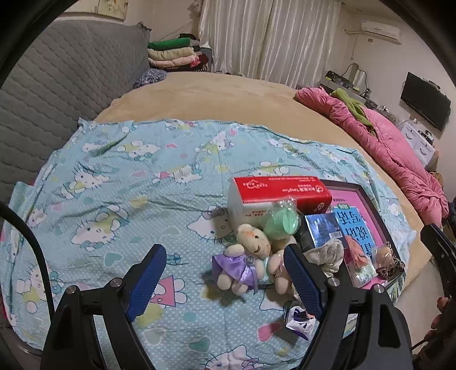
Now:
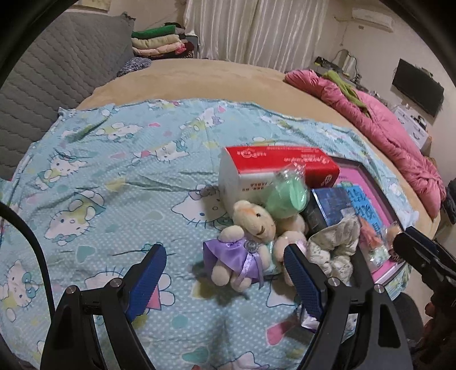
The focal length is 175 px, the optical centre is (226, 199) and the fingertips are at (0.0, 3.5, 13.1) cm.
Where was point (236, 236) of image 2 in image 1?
[238, 252]
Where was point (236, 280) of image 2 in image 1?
[236, 286]
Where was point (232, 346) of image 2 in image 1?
[229, 339]
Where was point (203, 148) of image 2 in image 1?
[215, 172]
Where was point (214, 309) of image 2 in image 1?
[218, 309]
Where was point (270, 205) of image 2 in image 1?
[267, 229]
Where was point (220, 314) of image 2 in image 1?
[221, 313]
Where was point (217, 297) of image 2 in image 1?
[220, 299]
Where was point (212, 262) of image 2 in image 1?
[218, 271]
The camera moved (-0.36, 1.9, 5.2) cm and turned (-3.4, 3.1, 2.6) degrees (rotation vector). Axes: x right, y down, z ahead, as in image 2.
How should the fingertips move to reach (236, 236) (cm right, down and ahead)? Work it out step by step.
Same point in image 1: (238, 252)
Lens distortion: small
With the camera's turn undone = (238, 252) rotated by (3.4, -3.1, -2.6) degrees = (231, 240)
Shift in x = 231 - 236 = -5 px, too small to triangulate
Depth by eye ~ 17.4 cm
Right of the camera = (x - centre x) * depth / focal length = (236 - 226) * 17.4 / 175 = 1.0 cm
Down from the camera = (y - centre y) * depth / focal length = (236 - 199) * 17.4 / 175 = 3.7 cm
Offset = (right, down, depth) - fingertips = (1.0, 3.7, 17.4) - (0.0, 3.5, 13.1) = (1.0, 0.2, 4.3) cm
Between the fingers? no
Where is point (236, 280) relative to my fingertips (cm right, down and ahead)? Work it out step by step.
Same point in image 1: (236, 286)
Lens distortion: small
With the camera's turn undone = (236, 286) rotated by (3.4, -3.1, -2.6) degrees = (230, 273)
Shift in y = 273 - 280 = -7 px, too small to triangulate
Depth by eye ~ 15.4 cm
Right of the camera ~ 1.0 cm
Down from the camera ~ 7.7 cm
Offset = (right, down, depth) - fingertips = (1.0, 7.7, 15.4) - (0.0, 3.5, 13.1) = (1.0, 4.2, 2.3) cm
Between the fingers? no
